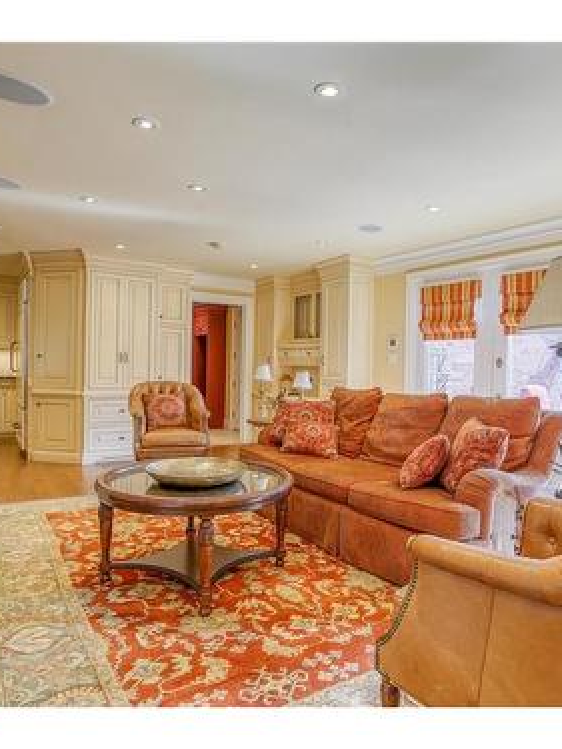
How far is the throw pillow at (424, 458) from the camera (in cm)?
276.6
